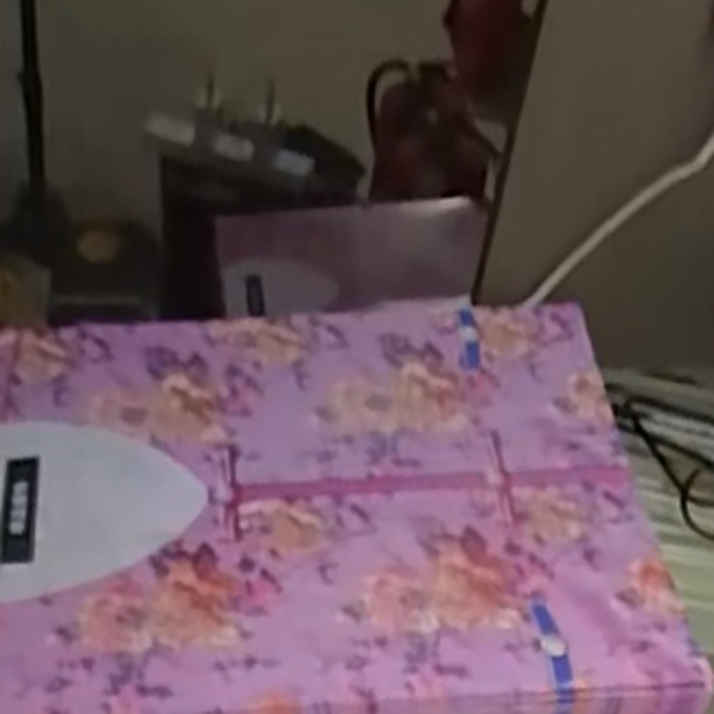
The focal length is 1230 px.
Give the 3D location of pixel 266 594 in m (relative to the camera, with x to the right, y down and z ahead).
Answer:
(-0.048, 0.126, 0.644)

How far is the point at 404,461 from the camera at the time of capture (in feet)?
2.387

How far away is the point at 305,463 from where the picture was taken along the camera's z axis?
0.719m

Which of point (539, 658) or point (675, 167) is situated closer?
point (539, 658)

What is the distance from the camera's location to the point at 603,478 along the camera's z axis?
717 mm

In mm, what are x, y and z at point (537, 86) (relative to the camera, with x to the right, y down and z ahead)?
(105, -156, 720)

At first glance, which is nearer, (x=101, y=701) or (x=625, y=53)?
(x=101, y=701)

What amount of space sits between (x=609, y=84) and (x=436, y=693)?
0.358m

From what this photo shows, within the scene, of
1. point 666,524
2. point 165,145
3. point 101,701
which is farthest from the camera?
point 165,145

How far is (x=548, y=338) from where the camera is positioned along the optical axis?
2.626 feet

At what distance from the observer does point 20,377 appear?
774 millimetres

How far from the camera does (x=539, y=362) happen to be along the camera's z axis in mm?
789

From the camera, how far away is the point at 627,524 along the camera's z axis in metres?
0.691

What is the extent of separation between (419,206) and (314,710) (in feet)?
4.251

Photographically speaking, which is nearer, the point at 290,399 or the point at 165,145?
the point at 290,399

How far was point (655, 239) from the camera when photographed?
79.3 cm

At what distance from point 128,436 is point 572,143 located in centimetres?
32.0

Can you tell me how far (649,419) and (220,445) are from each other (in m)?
0.283

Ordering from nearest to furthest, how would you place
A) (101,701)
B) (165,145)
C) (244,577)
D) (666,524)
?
(101,701)
(244,577)
(666,524)
(165,145)

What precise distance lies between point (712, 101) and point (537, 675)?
1.129 feet

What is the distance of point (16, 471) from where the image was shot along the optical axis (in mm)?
706

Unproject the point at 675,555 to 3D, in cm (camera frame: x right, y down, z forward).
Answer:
(19.1, 11.9, 73.5)

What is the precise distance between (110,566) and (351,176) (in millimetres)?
1305
